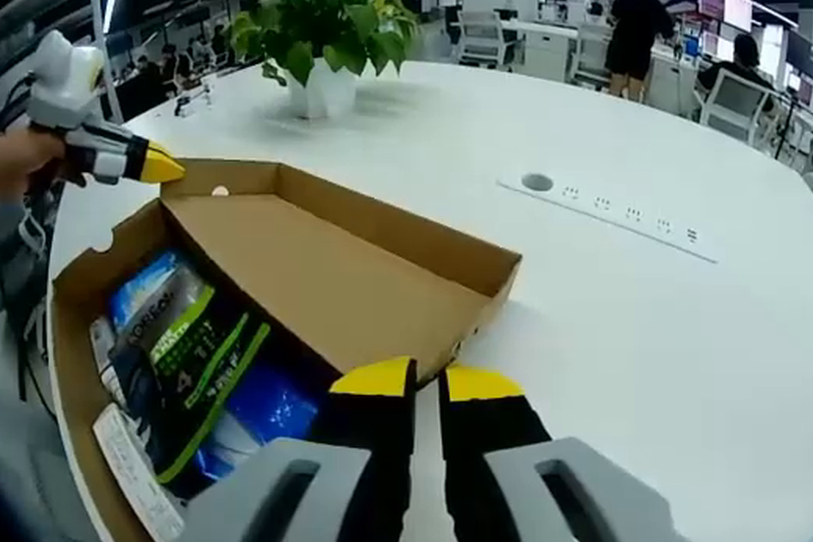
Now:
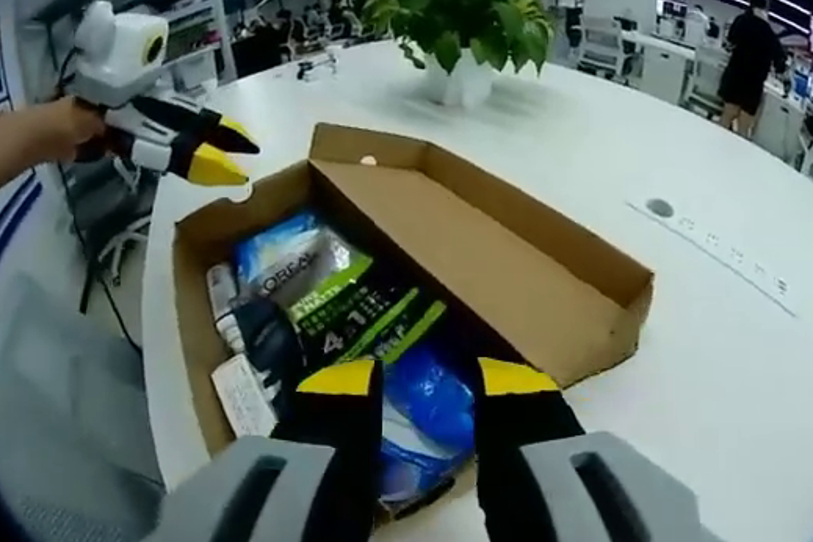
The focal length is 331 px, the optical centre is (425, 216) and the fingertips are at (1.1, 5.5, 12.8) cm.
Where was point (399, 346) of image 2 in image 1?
[233, 376]
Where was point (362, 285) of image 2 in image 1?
[206, 319]
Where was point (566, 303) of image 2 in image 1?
[421, 303]
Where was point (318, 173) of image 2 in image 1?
[168, 211]
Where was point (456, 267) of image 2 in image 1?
[289, 287]
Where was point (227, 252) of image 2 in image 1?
[104, 304]
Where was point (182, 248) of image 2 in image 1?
[59, 305]
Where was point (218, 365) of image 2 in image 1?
[97, 418]
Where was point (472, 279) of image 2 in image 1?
[306, 297]
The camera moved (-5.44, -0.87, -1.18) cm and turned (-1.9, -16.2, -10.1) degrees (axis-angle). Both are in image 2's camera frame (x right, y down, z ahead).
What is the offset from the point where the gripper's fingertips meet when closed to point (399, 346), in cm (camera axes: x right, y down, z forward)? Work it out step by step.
In image 1: (233, 376)
Lens distortion: too large to triangulate
Estimated depth: about 17.1 cm
Right of the camera: about -1.4 cm
Down from the camera: about 7.1 cm
Offset = (right, down, depth) - fingertips = (-1.4, 7.1, 17.1) - (1.1, 5.5, 12.8) = (-2.5, 1.6, 4.3) cm
Would closing now pinch that exact spot? no
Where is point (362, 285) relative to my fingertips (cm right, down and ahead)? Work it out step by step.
In image 1: (206, 319)
Lens distortion: too large to triangulate
Estimated depth: about 22.0 cm
Right of the camera: about -4.3 cm
Down from the camera: about 4.7 cm
Offset = (right, down, depth) - fingertips = (-4.3, 4.7, 22.0) - (1.1, 5.5, 12.8) = (-5.4, -0.8, 9.2) cm
Would closing now pinch that exact spot? no
